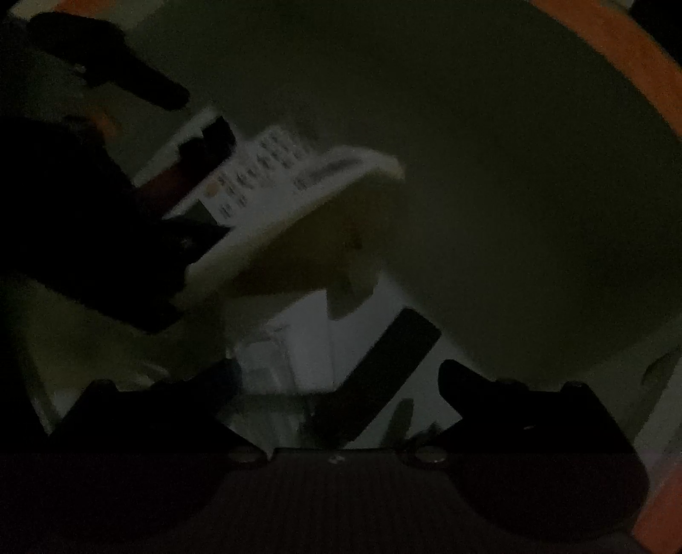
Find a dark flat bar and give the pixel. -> column 380, row 375
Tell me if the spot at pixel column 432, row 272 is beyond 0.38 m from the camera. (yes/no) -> no
